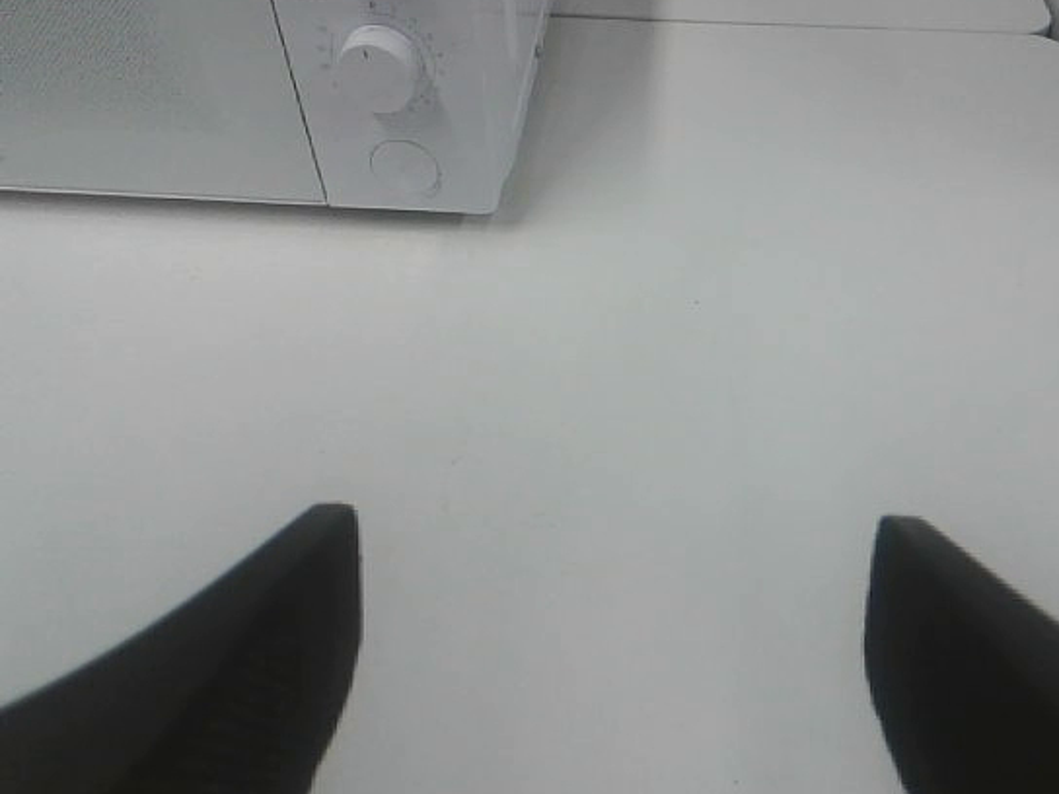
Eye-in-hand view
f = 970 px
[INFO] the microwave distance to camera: 45.8 cm.
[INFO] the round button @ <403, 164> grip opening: 3.4 cm.
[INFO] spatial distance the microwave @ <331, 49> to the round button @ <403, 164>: 6.9 cm.
